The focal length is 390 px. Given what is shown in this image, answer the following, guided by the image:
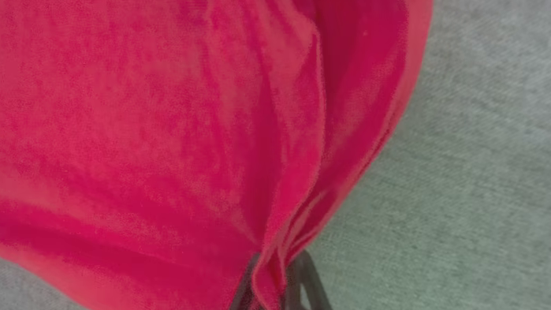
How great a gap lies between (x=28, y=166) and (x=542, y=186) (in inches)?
5.89

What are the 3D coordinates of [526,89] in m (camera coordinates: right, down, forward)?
(0.065, -0.017, 0.103)

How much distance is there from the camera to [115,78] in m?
0.112

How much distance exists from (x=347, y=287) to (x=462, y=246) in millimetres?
35

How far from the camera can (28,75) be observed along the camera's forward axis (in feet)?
0.376

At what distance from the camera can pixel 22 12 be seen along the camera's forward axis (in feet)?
0.367

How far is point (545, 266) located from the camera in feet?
0.354

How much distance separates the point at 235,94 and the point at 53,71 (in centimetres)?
5.5

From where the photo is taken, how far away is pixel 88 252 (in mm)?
119

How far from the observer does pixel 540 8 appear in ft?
0.331

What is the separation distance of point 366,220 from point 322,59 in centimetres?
4.7

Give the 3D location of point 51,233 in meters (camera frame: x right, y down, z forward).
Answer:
(-0.072, 0.025, 0.122)

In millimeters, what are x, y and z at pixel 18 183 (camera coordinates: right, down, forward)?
(-80, 9, 119)

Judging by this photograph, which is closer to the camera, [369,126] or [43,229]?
[369,126]

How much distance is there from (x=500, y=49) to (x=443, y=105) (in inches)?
0.77

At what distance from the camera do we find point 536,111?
10.3cm

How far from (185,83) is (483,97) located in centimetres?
8.0

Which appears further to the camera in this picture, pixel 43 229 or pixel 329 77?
pixel 43 229

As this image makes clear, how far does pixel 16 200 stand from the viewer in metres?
0.121

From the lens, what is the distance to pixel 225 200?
109 millimetres
